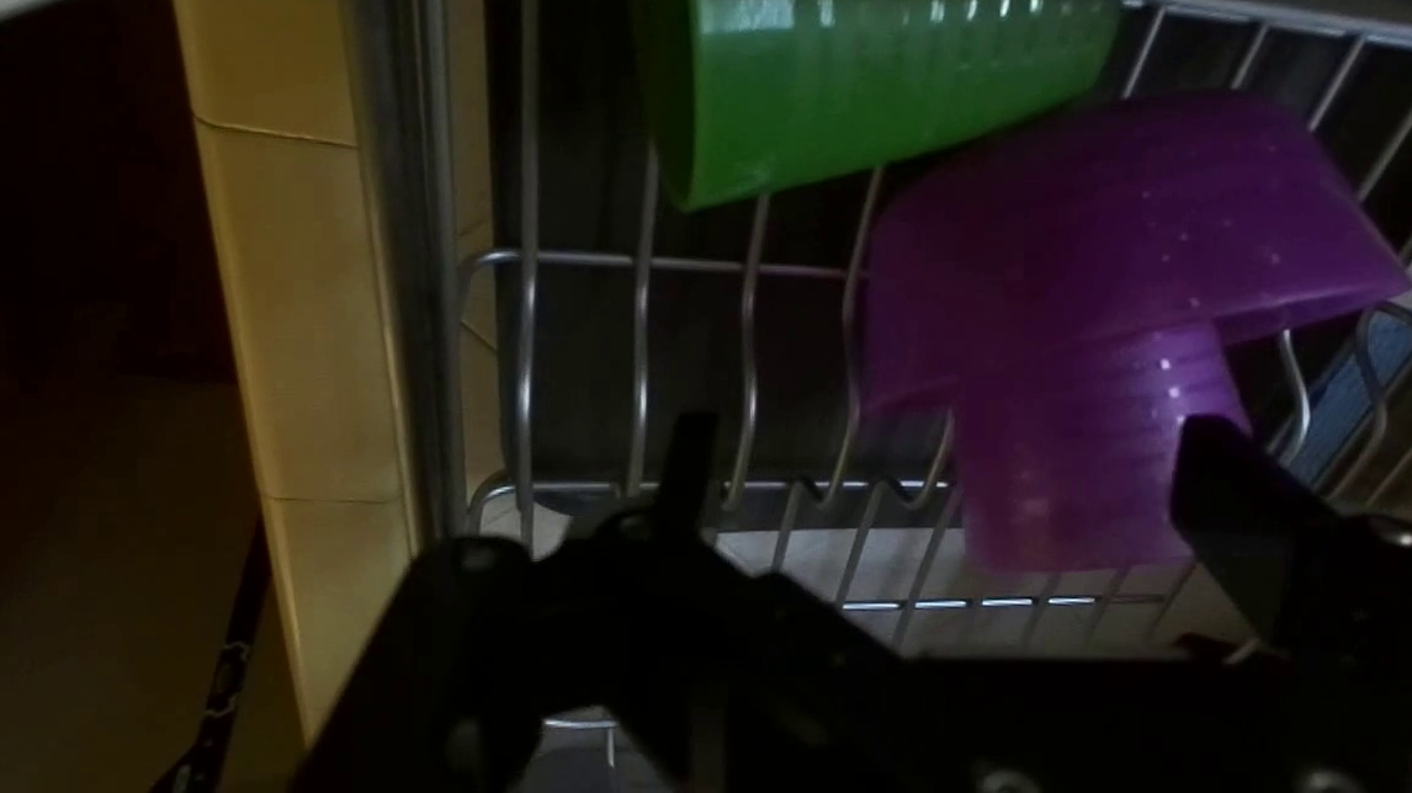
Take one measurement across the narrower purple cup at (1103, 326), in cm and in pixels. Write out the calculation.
Real size ~ 10.3 cm
Edges: (953, 446), (1324, 151)
Size in the image = sqrt((1324 - 953)**2 + (446 - 151)**2) = 474 px
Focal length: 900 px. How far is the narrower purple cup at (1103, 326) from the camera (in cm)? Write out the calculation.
Distance = focal length * real size / size in the image = 900 * 10.3 / 474 = 19.6 cm
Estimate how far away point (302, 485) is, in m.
0.346
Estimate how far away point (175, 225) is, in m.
1.091
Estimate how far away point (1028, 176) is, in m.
0.182
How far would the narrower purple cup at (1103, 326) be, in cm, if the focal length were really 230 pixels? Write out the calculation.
Distance = focal length * real size / size in the image = 230 * 10.3 / 474 = 5.0 cm
